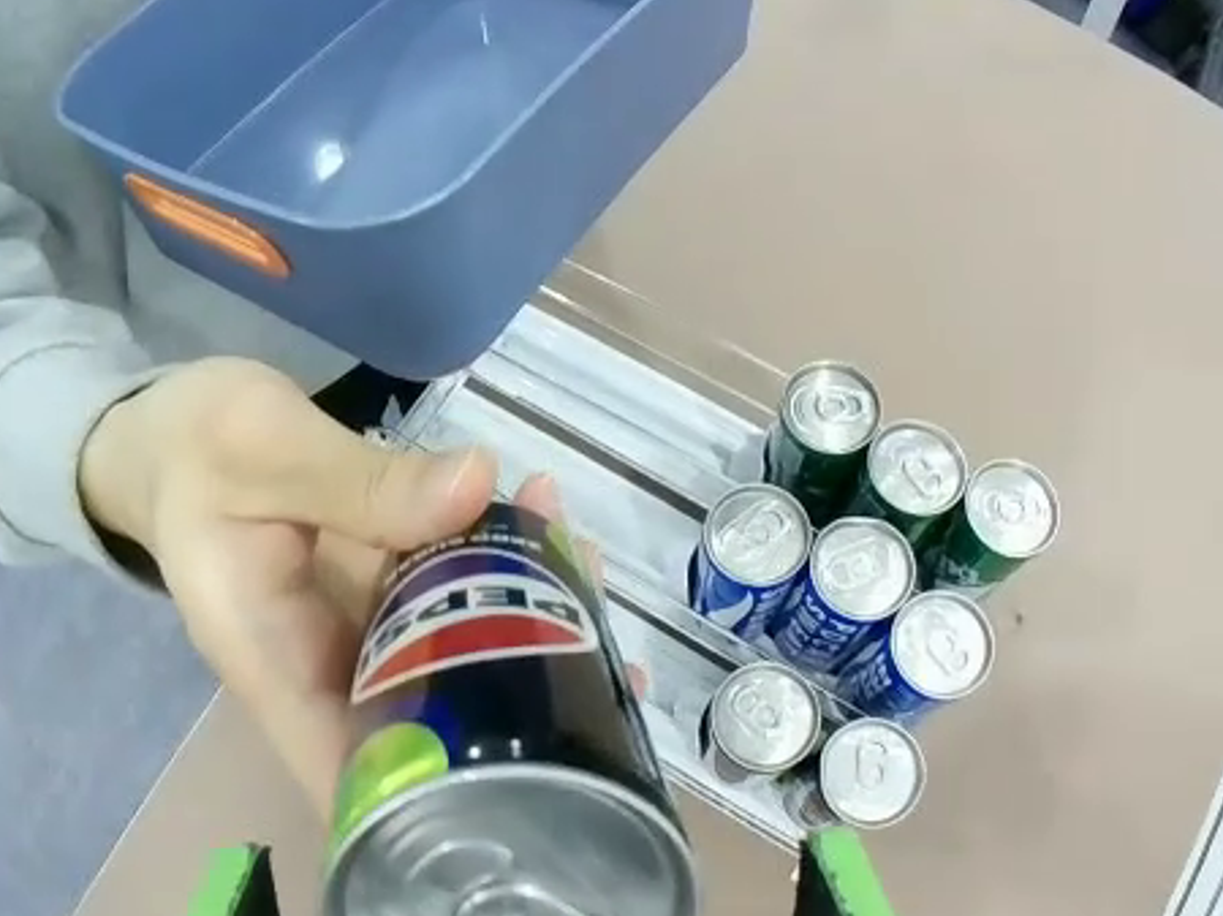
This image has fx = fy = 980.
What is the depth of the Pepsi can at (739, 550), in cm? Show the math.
Real span ≈ 4.8 cm
Edge pixels: (704, 531), (792, 581)
Span in pixels = √((792 - 704)² + (581 - 531)²) = 101 px
Distance from the camera = focal length · real span / span in pixels = 980 · 4.8 / 101 = 46.6 cm
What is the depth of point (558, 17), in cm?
43.8
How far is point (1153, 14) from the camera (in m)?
1.753
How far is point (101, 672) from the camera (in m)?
1.541
